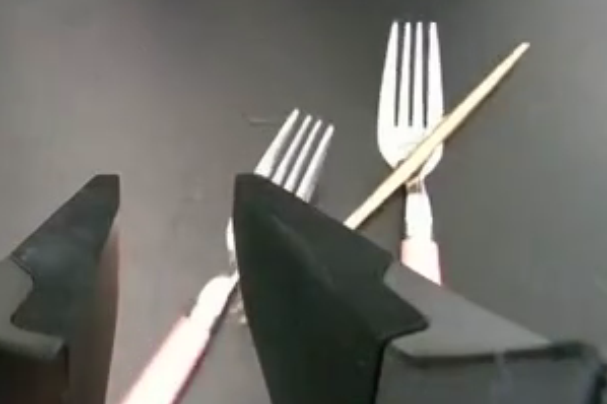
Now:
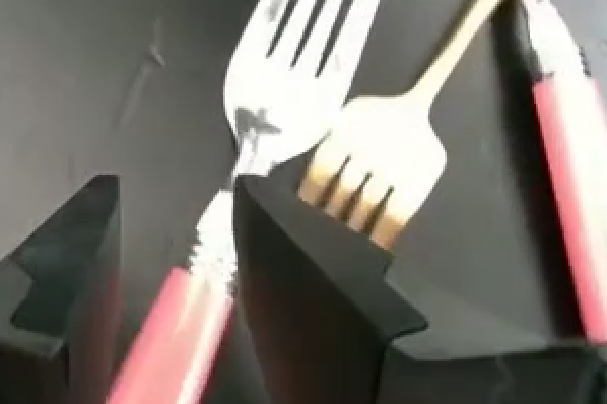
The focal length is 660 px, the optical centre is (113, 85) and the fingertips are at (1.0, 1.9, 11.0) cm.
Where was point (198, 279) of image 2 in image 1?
[195, 325]
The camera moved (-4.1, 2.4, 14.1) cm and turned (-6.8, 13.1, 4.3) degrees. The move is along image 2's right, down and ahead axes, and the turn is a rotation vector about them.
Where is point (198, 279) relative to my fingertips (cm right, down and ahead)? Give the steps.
Match in image 1: (195, 325)
Lens distortion: small
Without the rotation = (195, 325) rotated by (6.8, -13.1, -4.3) degrees = (57, 238)
Parallax in x = 57 - 198 = -141 px
Pixels from centre = 57 - 113 = -56 px
Depth = (focal length * move right - pixels from centre * move ahead) / parallax = (660 * (-4.1) - (-56) * 14.1) / (-141) = (-2706 - (-789.6)) / (-141) = -1916.4 / (-141) = 13.6 cm
Right of the camera = (x - centre x) * depth / focal length = (198 - 113) * 13.6 / 660 = 1.8 cm
Down from the camera = (y - centre y) * depth / focal length = (279 - 85) * 13.6 / 660 = 4.0 cm
From the fingertips = (right, down, depth) - fingertips = (1.8, 4.0, 13.6) - (1.0, 1.9, 11.0) = (0.8, 2.1, 2.6) cm
Would the fingertips close on that exact spot? no
